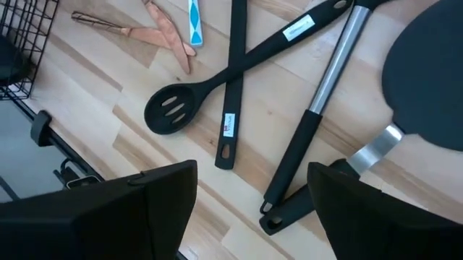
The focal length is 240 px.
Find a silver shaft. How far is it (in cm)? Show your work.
Location: (370, 154)
Endpoints: (353, 168), (400, 129)
Size in the image = √((400 - 353)² + (168 - 129)²) = 61 px
Physical size ≈ 5.9 cm
Distance = focal length × physical size / size in the image = 240 × 5.9 / 61 = 23.2 cm
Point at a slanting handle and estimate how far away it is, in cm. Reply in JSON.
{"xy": [304, 133], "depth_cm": 24.3}
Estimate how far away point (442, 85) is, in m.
0.202
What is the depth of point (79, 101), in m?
0.375
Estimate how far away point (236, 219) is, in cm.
29.1
